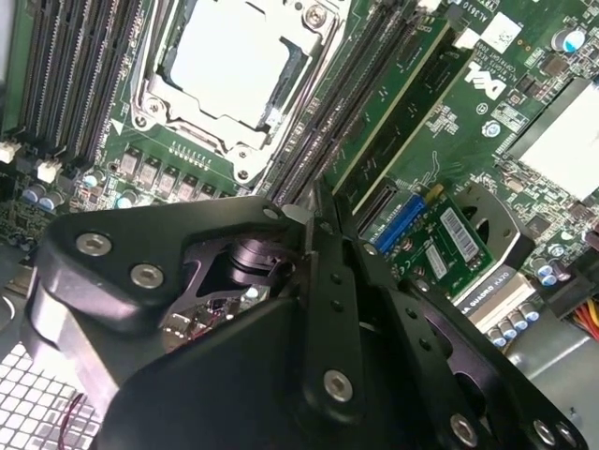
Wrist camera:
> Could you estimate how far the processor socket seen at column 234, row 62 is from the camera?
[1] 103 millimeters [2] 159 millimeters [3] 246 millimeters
[2] 159 millimeters
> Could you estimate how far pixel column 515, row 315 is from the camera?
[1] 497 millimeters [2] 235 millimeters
[2] 235 millimeters
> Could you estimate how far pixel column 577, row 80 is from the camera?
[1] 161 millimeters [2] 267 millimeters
[1] 161 millimeters
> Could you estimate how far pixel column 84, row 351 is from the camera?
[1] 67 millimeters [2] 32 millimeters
[1] 67 millimeters
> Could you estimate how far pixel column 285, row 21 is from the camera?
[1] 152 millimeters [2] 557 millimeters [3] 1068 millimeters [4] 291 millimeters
[1] 152 millimeters
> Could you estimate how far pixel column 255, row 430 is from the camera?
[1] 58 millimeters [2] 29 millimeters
[1] 58 millimeters
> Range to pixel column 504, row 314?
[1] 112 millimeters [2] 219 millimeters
[2] 219 millimeters
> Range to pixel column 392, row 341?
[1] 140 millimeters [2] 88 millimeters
[2] 88 millimeters
